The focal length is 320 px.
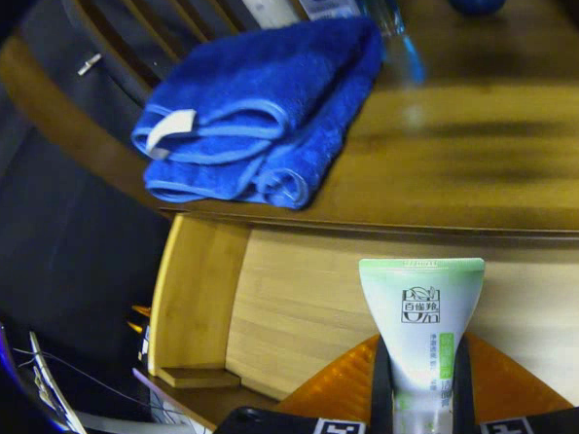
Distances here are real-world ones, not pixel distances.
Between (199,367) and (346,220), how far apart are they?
267 mm

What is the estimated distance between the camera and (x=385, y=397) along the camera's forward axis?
0.084 meters

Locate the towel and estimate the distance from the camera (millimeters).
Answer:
(263, 107), 173 millimeters

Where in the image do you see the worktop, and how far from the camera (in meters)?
(533, 161), 0.129 meters

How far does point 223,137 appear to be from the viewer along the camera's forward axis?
0.678 ft

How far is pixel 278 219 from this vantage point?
0.680 feet

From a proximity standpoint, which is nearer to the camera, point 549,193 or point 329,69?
point 549,193

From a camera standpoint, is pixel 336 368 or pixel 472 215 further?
pixel 472 215

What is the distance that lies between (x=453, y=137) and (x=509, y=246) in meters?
0.121

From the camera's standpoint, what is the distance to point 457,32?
0.210 meters

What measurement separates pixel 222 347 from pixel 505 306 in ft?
0.987

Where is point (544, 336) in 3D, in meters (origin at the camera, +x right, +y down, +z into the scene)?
(0.175, 0.107, 0.163)

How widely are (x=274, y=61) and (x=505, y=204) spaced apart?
0.180 meters

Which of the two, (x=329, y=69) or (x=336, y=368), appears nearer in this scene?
(x=336, y=368)

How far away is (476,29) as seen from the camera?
0.201m

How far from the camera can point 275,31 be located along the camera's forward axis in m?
0.225

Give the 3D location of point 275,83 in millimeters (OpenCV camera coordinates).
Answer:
(-15, -89, 178)

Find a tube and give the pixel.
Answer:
(423, 336)

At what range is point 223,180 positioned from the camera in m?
0.209

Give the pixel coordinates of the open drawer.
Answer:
(477, 315)

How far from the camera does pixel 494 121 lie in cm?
15.3

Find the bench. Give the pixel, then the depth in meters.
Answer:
(573, 141), 0.118 meters
